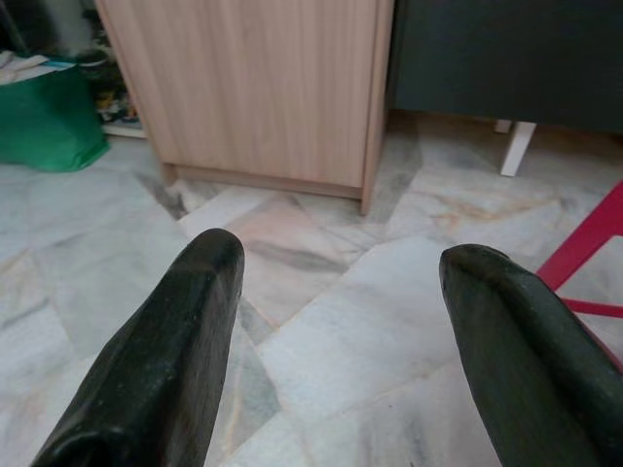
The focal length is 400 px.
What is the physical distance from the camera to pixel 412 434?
635 millimetres

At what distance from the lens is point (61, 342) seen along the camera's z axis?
0.762 m

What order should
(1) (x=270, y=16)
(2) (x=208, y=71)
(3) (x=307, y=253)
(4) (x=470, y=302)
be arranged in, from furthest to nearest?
1. (3) (x=307, y=253)
2. (2) (x=208, y=71)
3. (1) (x=270, y=16)
4. (4) (x=470, y=302)

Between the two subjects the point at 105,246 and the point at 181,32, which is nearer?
the point at 181,32

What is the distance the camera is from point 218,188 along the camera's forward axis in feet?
3.530

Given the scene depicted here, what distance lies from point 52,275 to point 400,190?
0.865 metres

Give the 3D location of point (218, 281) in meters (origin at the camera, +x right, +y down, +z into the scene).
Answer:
(-0.018, 0.009, 0.077)

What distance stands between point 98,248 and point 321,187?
54.9 centimetres

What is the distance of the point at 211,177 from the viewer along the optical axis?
3.487ft

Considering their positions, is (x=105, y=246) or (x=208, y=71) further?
(x=105, y=246)

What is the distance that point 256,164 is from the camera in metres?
0.957

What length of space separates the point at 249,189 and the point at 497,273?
1.023 meters

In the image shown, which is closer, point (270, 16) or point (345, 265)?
point (270, 16)

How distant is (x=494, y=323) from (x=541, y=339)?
0.49 inches

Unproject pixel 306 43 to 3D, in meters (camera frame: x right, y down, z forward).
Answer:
(-0.011, -0.355, 0.730)

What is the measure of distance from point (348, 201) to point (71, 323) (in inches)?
26.78

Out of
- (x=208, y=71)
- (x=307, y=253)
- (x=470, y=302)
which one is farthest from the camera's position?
(x=307, y=253)

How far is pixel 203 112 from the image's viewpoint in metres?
0.887

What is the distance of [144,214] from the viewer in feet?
3.295

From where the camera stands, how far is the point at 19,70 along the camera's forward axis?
42.00 inches

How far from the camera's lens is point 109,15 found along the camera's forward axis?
0.780m

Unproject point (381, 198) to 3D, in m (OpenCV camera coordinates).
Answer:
(0.182, -0.091, 1.039)

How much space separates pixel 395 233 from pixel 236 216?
0.398 metres
